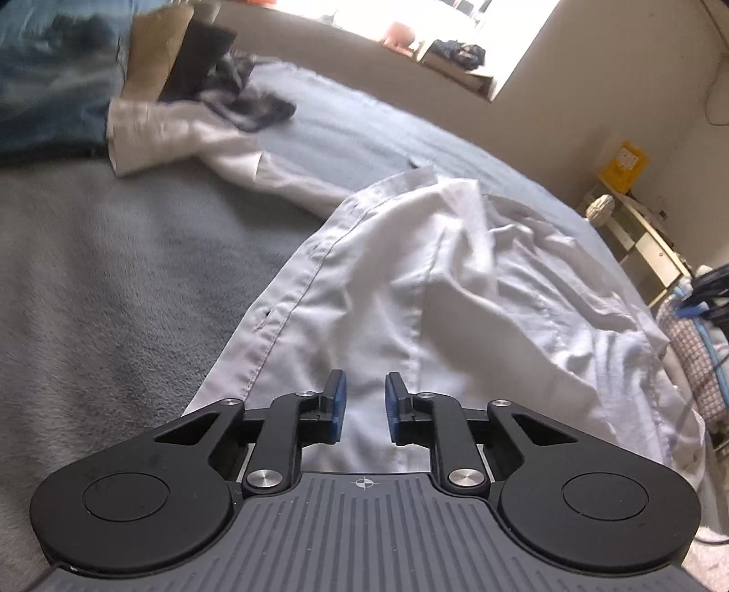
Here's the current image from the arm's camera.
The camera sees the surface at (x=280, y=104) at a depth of 37.8 cm.
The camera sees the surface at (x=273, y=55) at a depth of 109.4 cm.
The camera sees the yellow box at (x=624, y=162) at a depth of 125.4 cm.
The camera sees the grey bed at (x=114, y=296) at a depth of 14.6 cm.
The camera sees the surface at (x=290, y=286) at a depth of 19.3 cm.
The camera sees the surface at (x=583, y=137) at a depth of 132.1 cm.
